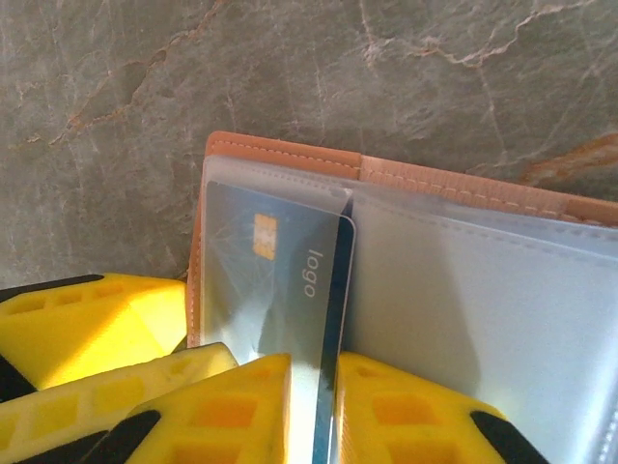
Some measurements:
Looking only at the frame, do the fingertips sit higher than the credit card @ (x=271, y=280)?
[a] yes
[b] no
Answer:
[b] no
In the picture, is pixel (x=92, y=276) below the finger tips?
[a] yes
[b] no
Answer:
[b] no
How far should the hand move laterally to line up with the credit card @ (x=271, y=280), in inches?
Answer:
0.5 in to the left
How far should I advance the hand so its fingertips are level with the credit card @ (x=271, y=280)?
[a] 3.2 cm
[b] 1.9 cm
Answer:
[b] 1.9 cm
